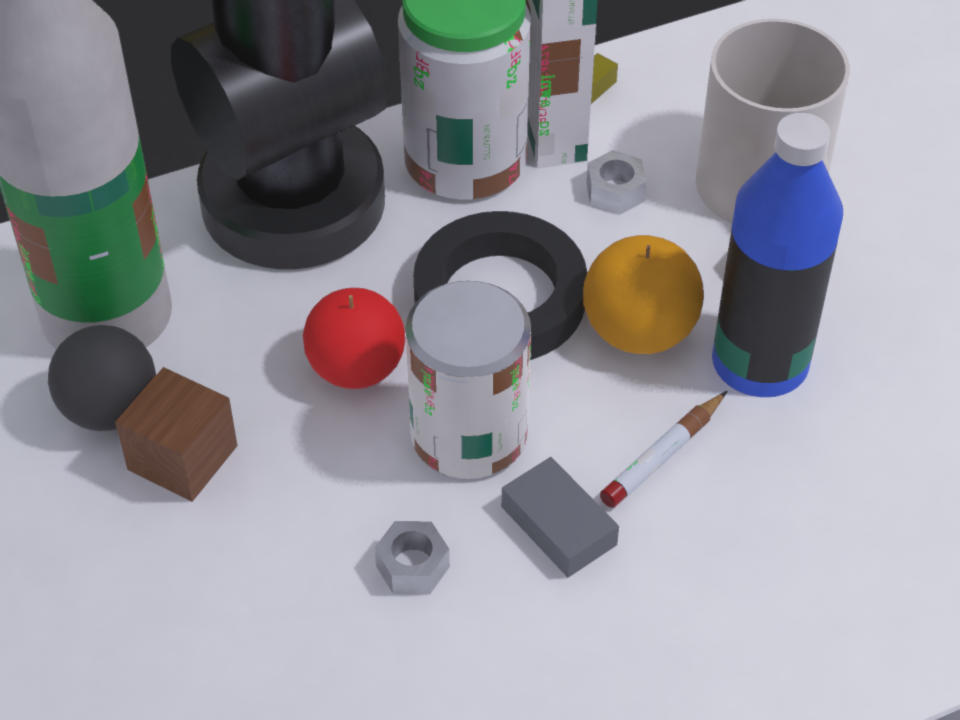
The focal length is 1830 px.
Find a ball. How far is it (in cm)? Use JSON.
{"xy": [98, 375], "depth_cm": 111.5}
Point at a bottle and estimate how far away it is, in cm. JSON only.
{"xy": [779, 264], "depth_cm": 108.2}
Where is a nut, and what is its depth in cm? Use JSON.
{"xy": [618, 171], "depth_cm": 129.7}
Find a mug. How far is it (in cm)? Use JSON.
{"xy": [769, 79], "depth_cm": 128.3}
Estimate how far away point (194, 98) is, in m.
1.191
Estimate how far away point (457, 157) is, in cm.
125.2
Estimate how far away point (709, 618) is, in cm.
107.6
